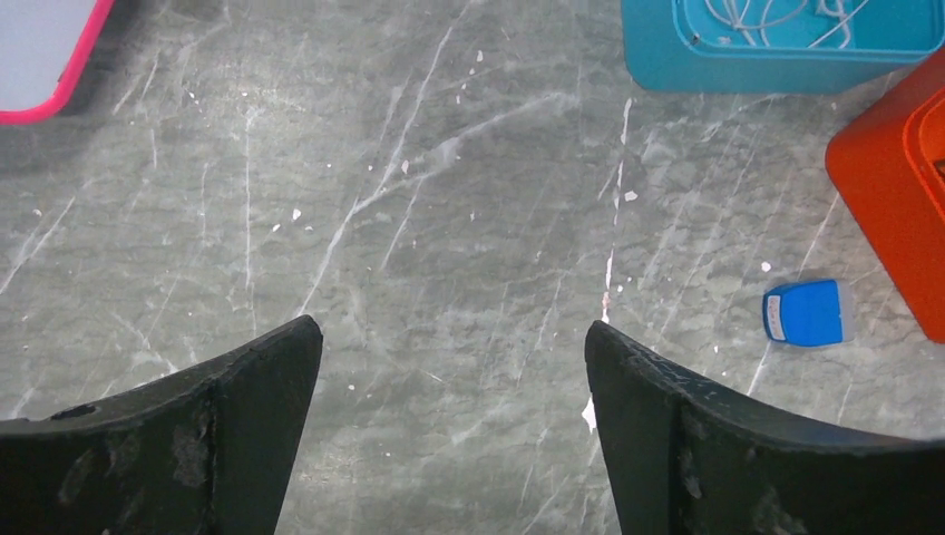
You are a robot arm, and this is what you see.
* **fingertips to the small blue block seen at (805,307):** 27.8 cm.
* **fingertips to the orange tray seen at (887,149) along approach axis:** 17.1 cm.
* **the orange tray seen at (887,149) left-right offset:** 26.8 cm right.
